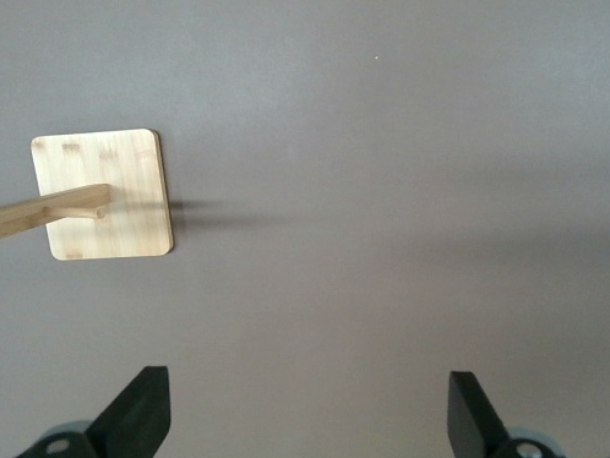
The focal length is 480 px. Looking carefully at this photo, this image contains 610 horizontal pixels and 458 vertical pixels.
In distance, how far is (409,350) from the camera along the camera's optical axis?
0.62 metres

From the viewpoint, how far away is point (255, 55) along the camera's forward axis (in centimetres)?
56.3

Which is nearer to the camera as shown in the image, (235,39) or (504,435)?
(504,435)

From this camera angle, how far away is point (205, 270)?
0.63 meters

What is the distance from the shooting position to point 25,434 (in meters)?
0.72

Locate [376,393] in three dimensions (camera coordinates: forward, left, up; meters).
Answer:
(0.642, -0.097, -0.223)

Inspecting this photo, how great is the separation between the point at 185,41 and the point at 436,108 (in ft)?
1.01

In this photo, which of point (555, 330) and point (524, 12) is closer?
point (524, 12)

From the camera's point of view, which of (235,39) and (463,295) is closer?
(235,39)

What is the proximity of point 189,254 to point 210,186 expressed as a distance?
9.4cm

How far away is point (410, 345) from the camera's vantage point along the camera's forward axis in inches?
24.45

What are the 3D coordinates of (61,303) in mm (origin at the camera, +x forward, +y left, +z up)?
(664, 327, -100)

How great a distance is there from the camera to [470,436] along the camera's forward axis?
123 mm

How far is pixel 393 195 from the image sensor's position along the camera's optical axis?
580mm

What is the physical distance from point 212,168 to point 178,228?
91 millimetres

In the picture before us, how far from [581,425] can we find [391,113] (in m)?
0.49

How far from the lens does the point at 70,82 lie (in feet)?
1.95

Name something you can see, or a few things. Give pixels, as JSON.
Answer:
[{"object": "wooden stand", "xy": [103, 211]}]
